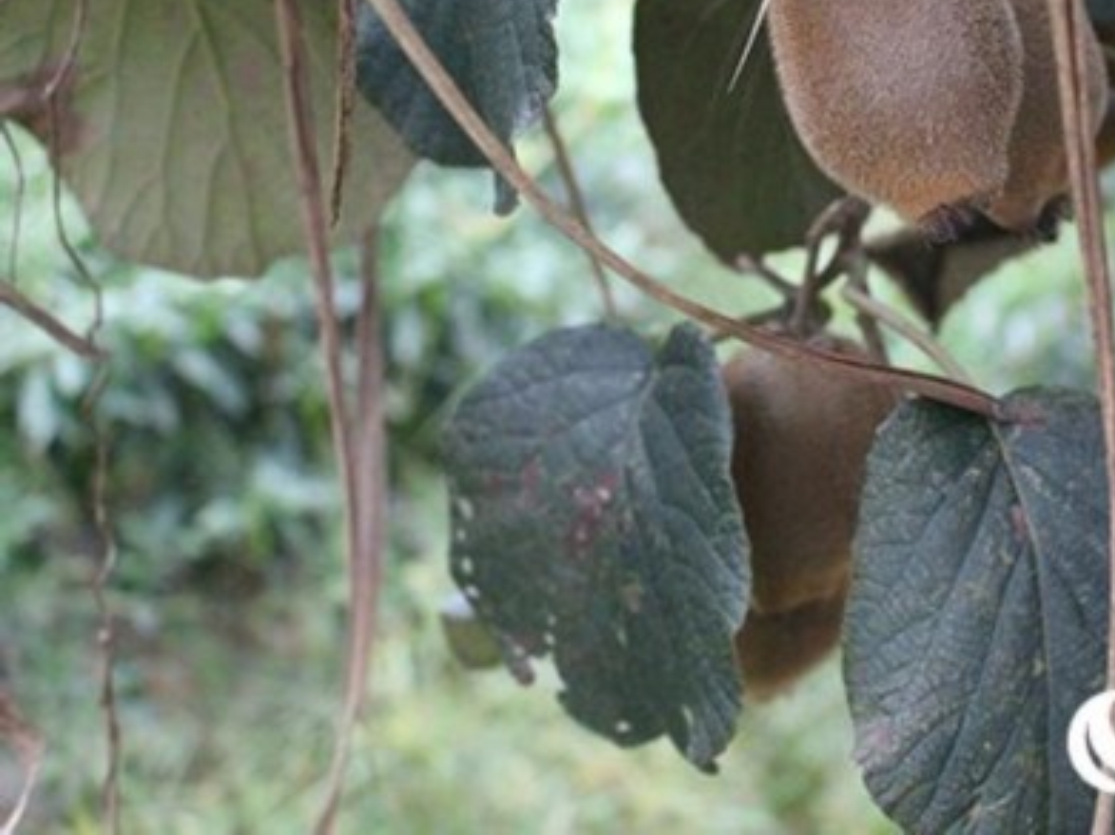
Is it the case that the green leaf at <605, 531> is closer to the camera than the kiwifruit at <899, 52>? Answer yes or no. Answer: no
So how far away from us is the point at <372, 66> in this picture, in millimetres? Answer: around 650 mm
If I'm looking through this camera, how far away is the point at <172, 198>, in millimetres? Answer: around 794 mm
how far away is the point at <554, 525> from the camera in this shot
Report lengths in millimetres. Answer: around 706 mm
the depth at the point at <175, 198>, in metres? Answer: around 0.794 m
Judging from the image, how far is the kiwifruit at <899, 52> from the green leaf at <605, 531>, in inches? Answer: around 5.8 in
